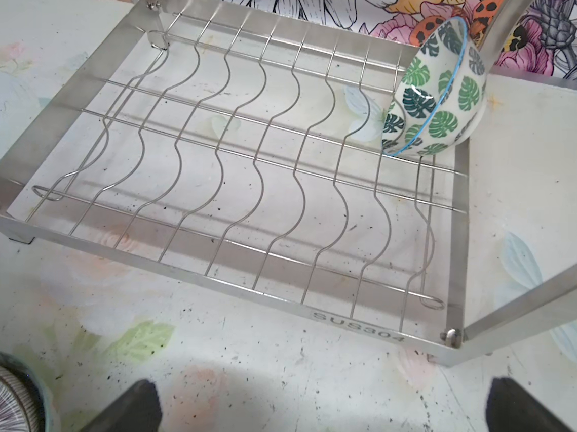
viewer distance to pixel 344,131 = 0.38 meters
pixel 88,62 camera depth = 0.34 meters
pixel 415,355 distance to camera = 0.28 meters
